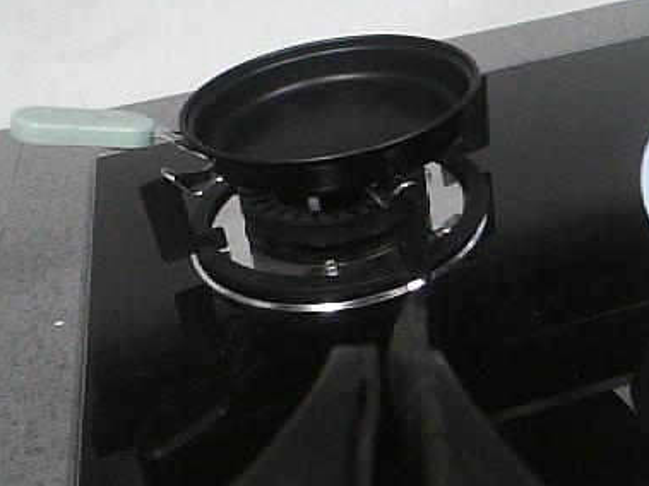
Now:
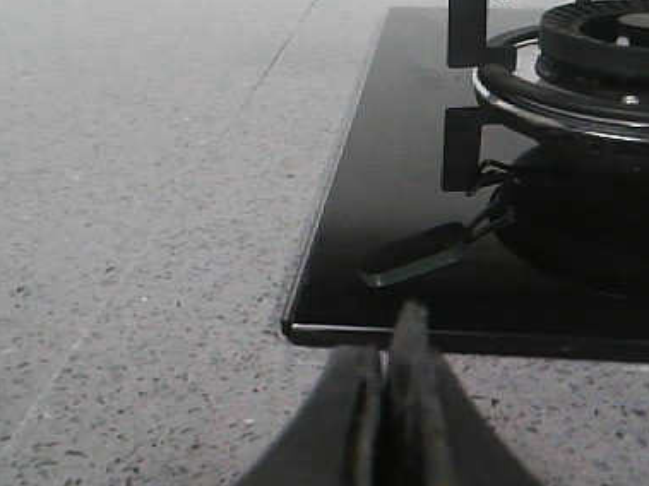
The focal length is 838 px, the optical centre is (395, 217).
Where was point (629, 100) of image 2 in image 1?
[330, 265]
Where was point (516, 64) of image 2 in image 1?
[226, 238]
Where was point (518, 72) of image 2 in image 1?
[230, 247]
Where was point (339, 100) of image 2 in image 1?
[70, 316]
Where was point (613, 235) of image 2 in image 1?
hidden
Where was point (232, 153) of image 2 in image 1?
out of view
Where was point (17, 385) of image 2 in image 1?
out of view
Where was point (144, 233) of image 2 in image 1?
out of view
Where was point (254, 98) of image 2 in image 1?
out of view
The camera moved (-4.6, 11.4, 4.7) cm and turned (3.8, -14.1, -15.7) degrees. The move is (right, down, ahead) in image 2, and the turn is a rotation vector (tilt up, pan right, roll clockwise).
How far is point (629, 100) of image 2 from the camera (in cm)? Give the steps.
In image 1: (330, 265)
Lens distortion: small
Without the rotation = (330, 265) rotated by (-3.8, 14.1, 15.7) degrees = (517, 330)
Disparity in y = 330 - 100 = 230 px
Pixels from centre = 330 - 217 = 113 px
Depth = (focal length * move down - pixels from centre * move ahead) / disparity = (838 * 11.4 - 113 * 4.7) / 230 = (9553.2 - 531.1) / 230 = 9022.1 / 230 = 39.2 cm
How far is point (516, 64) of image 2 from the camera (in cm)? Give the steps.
In image 1: (226, 238)
Lens distortion: small
Without the rotation = (226, 238) rotated by (-3.8, 14.1, 15.7) degrees = (425, 275)
Disparity in y = 275 - 64 = 211 px
Pixels from centre = 275 - 217 = 58 px
Depth = (focal length * move down - pixels from centre * move ahead) / disparity = (838 * 11.4 - 58 * 4.7) / 211 = (9553.2 - 272.6) / 211 = 9280.6 / 211 = 44.0 cm
